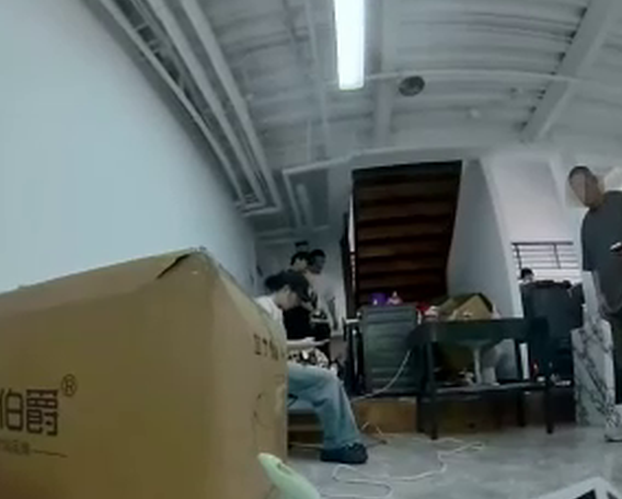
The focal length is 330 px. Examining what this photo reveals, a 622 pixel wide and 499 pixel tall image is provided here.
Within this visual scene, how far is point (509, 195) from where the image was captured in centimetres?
346.6

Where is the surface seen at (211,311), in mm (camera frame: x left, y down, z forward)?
(127, 78, 412)

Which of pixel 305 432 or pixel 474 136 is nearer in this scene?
pixel 305 432

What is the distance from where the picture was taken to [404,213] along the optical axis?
4.147 m

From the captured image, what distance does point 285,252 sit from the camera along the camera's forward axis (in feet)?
15.564

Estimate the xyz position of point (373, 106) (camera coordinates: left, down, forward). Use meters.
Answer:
(-0.587, -1.302, 3.172)

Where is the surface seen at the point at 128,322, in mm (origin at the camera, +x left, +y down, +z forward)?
(248, 91, 400)

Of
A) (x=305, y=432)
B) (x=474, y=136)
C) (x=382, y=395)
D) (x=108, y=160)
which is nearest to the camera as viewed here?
(x=108, y=160)

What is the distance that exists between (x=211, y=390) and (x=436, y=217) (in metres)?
4.199

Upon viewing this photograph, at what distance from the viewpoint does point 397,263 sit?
14.734ft

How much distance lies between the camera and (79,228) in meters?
1.166

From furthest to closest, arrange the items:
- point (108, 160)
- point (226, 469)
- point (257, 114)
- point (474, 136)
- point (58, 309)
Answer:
point (474, 136) → point (257, 114) → point (108, 160) → point (58, 309) → point (226, 469)

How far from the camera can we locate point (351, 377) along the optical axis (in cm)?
312.3

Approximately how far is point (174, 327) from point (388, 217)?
3.962 meters

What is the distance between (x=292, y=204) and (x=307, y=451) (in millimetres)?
2968

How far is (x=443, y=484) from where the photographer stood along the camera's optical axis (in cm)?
114.6

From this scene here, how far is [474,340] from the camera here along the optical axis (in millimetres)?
2375

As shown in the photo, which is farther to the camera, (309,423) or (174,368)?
(309,423)

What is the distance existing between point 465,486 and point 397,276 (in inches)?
139.39

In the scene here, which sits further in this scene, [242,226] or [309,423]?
[242,226]

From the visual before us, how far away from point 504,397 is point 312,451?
5.691 ft

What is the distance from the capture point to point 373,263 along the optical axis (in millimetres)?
4481

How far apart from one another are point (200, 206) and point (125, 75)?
1126mm
